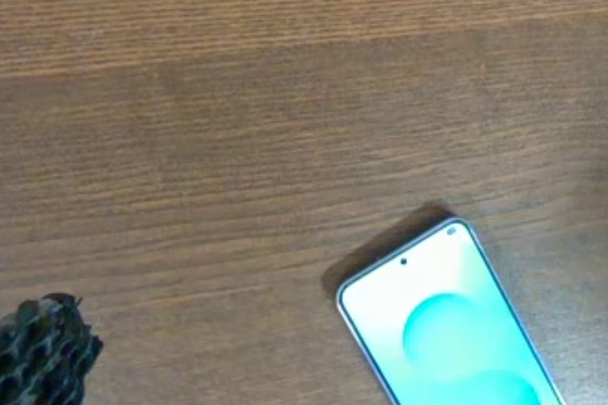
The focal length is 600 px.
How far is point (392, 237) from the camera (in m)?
0.277
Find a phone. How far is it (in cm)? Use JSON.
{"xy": [425, 306], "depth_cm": 27.1}
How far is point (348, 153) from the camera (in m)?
0.272
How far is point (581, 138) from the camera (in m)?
0.297
